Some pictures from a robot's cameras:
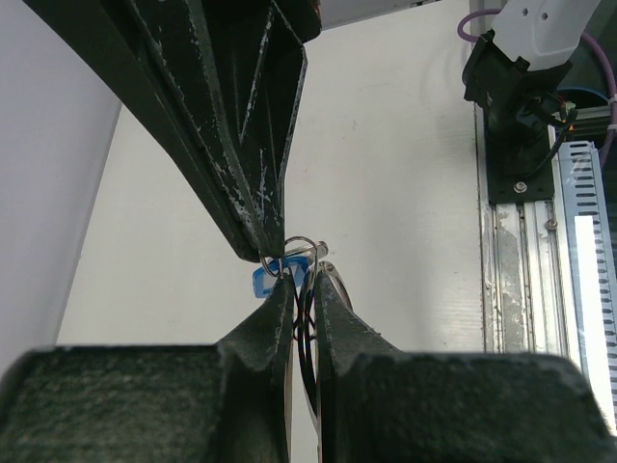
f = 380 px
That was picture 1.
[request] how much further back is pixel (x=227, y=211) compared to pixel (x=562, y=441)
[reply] 8.4 cm.
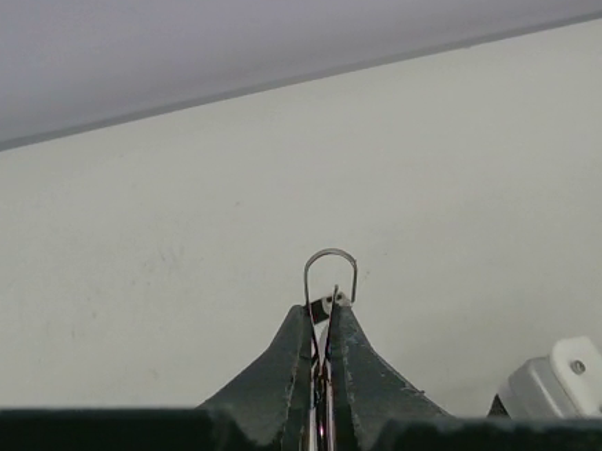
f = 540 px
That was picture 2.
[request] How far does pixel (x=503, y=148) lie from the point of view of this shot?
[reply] 61.2 cm.
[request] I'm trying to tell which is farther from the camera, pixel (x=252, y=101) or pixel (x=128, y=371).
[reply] Pixel (x=252, y=101).
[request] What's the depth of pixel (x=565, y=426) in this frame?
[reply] 3.3 cm.
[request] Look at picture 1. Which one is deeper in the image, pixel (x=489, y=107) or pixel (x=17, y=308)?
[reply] Pixel (x=17, y=308).
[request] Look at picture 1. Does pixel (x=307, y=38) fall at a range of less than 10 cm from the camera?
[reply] No.
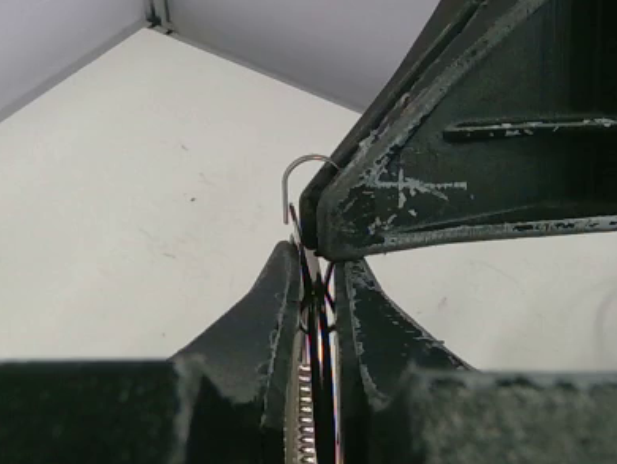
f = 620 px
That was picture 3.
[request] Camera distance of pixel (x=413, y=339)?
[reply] 9.0 cm.
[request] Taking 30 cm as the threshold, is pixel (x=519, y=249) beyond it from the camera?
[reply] Yes.
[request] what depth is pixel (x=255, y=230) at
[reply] 62.6 cm.
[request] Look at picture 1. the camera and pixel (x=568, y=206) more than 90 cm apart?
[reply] No.
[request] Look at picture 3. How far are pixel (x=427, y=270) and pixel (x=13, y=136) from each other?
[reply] 48.0 cm.
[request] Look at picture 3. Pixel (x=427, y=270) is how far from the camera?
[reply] 60.4 cm.
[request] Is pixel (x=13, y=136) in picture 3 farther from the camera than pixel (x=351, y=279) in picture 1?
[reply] Yes.
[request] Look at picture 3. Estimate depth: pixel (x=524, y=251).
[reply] 62.3 cm.
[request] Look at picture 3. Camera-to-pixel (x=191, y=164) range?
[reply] 68.3 cm.
